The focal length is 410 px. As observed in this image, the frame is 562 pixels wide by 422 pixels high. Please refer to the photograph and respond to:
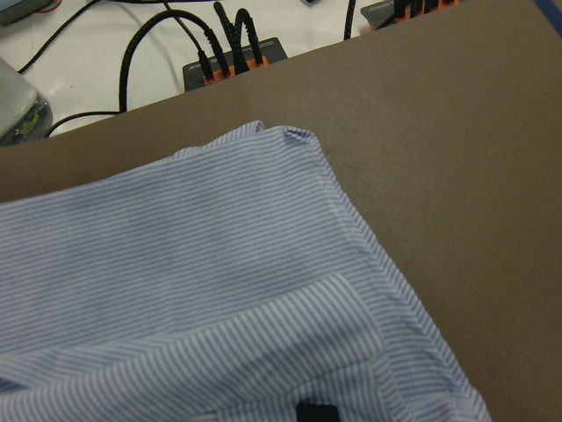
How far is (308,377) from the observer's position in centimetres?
16.3

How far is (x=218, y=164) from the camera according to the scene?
215mm

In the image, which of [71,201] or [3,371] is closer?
[3,371]

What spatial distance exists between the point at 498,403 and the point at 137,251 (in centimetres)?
17.7

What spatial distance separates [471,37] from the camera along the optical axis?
24.6 centimetres

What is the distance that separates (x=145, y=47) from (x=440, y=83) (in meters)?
0.31

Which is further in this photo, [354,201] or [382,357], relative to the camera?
[354,201]

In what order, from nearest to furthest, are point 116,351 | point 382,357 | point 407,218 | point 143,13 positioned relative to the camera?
1. point 382,357
2. point 116,351
3. point 407,218
4. point 143,13

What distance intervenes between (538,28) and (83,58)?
0.41 metres

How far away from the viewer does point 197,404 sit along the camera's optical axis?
6.41 inches

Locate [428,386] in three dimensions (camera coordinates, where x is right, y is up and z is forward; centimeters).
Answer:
(6.1, -7.4, 17.0)

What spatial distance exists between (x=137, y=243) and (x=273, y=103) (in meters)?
0.11

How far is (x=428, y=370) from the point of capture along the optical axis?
0.17m

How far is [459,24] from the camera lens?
251 mm

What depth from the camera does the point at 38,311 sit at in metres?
0.20

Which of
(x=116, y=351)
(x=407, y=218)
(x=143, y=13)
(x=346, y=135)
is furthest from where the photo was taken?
(x=143, y=13)

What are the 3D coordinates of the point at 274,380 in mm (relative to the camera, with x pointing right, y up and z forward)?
(-3, -68, 161)

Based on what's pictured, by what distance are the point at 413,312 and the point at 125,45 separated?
39.3 centimetres

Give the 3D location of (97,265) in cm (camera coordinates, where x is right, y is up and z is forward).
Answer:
(-9.3, -2.8, 20.4)

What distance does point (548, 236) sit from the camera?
0.19 meters

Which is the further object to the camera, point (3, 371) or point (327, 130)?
point (327, 130)

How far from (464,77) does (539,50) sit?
1.91 inches

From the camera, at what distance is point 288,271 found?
0.20 metres
